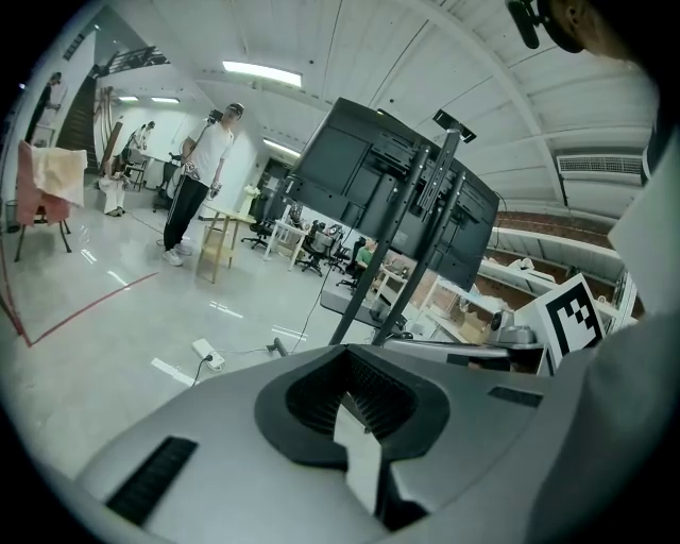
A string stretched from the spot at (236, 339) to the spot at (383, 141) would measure 148 cm.
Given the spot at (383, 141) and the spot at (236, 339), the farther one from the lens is the spot at (236, 339).
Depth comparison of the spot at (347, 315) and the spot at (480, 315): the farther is the spot at (480, 315).
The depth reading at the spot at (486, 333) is 122 cm.
